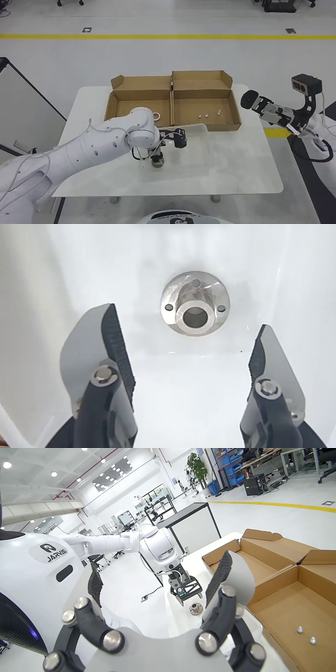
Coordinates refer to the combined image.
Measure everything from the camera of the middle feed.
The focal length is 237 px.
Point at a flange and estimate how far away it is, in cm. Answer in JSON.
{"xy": [195, 304], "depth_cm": 17.3}
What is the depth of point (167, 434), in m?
0.294
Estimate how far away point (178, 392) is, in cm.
25.3
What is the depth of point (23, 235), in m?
0.167
